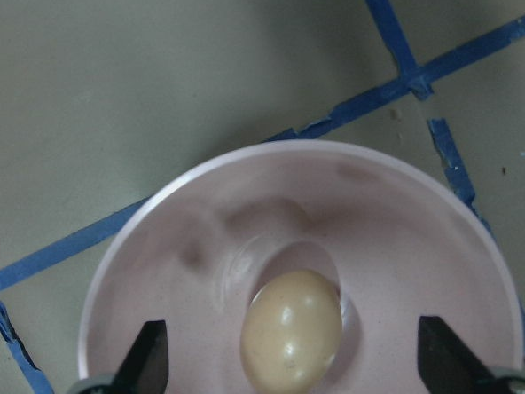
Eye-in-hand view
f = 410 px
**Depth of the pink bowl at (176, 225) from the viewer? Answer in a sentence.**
The picture puts the pink bowl at a depth of 16.3 cm.

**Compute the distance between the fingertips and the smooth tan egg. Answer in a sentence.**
The straight-line distance between the gripper tips and the smooth tan egg is 1.0 cm.

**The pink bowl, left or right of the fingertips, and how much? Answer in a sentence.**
I need to move sideways to line up with the pink bowl, and the move is 4.5 cm left.

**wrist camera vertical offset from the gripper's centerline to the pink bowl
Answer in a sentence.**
In end-effector coordinates, the vertical delta from the gripper's pointing axis to the pink bowl is 4.0 cm up.

